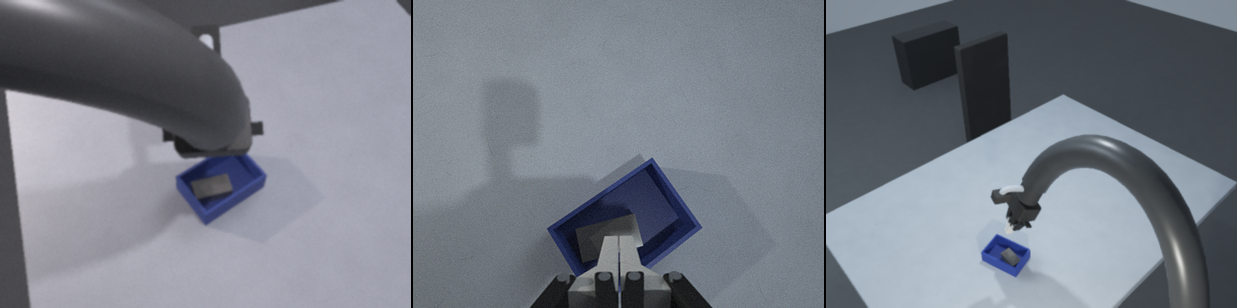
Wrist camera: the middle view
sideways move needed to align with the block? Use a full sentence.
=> Centering the tool tip on the block calls for a sideways translation of 1.8 centimeters left.
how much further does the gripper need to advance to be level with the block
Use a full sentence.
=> Projected onto the approach axis, the distance from the fingertips to the block comes to 9.5 centimeters.
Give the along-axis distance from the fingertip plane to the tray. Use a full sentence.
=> In the pointing direction, the distance still to close between the jaws and the tray is 12.5 centimeters.
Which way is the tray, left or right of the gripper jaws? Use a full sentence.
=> Aligning the TCP with the tray requires a shift to the right.
